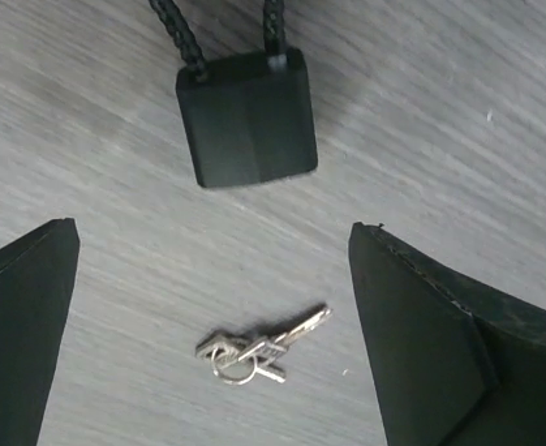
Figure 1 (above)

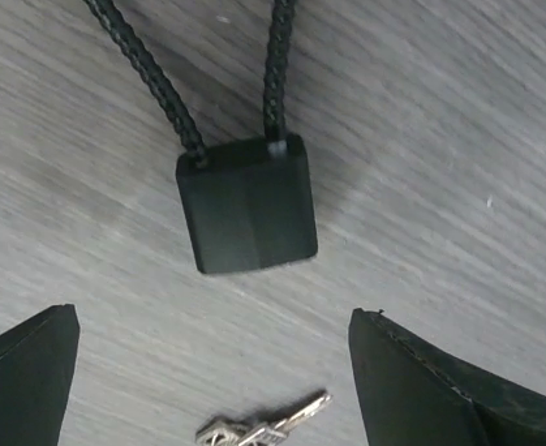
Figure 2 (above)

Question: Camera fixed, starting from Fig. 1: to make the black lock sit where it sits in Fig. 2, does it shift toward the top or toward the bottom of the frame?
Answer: toward the bottom

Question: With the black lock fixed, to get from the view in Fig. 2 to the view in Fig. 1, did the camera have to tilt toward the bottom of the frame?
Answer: yes

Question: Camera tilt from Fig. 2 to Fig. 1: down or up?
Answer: down

